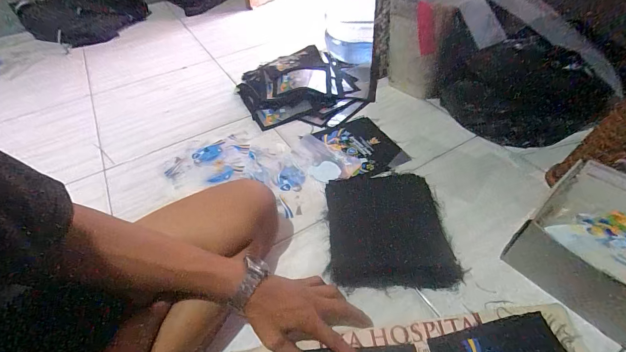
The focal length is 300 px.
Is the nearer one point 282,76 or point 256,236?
point 256,236

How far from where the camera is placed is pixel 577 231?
1.516ft

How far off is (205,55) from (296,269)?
0.852m

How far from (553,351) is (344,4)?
0.979 m

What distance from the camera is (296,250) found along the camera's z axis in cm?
51.0

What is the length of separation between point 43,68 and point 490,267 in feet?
4.803

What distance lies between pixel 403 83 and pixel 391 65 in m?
0.056

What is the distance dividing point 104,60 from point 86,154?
1.870ft

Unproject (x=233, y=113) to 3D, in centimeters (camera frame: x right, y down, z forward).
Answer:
(-20.9, -16.5, 79.3)

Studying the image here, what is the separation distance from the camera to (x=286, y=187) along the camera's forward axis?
2.011ft

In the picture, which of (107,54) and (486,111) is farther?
(107,54)

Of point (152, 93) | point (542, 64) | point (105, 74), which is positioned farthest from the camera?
point (105, 74)

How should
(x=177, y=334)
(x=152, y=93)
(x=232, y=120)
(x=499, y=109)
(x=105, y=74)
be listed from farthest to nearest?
(x=105, y=74), (x=152, y=93), (x=232, y=120), (x=499, y=109), (x=177, y=334)

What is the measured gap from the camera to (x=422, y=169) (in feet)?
2.006

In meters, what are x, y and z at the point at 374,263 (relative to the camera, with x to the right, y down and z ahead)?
(0.100, 0.141, 0.489)

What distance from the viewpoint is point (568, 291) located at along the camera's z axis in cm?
42.4

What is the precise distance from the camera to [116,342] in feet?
1.133

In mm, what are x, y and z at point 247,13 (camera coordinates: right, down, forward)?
(-264, -661, 1223)

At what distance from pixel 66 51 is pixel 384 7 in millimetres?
1156

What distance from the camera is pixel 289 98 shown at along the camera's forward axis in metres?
0.783

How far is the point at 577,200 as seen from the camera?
49.2 centimetres

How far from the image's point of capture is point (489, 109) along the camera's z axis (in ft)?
2.156

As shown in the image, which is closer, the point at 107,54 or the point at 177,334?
the point at 177,334
